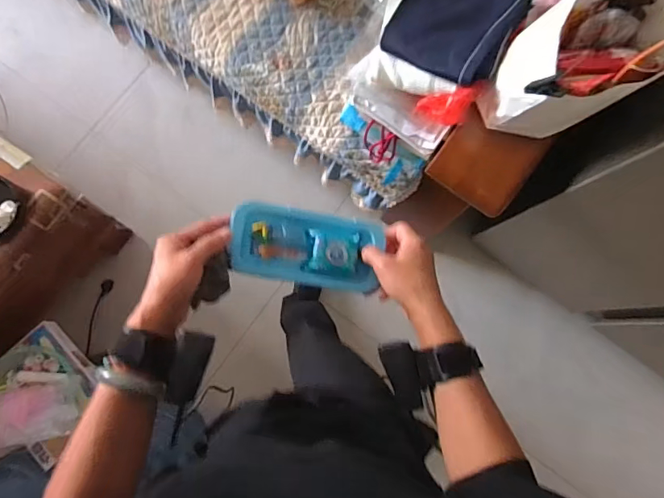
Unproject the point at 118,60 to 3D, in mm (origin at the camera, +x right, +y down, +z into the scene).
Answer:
(-717, -630, 1519)

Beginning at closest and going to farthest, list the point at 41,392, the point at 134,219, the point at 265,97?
the point at 41,392
the point at 265,97
the point at 134,219

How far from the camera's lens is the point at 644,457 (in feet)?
4.762

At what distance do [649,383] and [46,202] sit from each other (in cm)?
170.1

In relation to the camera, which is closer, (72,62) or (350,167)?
(350,167)

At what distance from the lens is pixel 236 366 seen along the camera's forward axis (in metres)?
1.458

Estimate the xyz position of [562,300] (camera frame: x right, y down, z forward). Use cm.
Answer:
(71.4, 16.1, 149.0)

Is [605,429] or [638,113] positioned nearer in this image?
[638,113]

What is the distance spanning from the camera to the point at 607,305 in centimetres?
142.9

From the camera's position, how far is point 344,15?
45.87 inches

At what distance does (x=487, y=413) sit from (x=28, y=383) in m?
0.987

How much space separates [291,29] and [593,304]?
1180mm

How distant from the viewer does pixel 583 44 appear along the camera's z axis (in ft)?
2.796

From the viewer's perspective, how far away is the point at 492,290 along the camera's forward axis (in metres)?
1.535

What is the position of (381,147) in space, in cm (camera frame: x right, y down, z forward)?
(11.1, -22.9, 106.4)

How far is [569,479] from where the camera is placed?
1.478m

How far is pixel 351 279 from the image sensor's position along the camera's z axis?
0.543 m

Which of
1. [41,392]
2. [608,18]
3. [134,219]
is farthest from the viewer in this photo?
[134,219]

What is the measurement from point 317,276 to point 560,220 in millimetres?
1071

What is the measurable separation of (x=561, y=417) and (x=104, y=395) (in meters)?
1.475

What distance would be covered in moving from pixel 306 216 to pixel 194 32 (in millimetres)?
851

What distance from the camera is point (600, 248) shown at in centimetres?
135.9
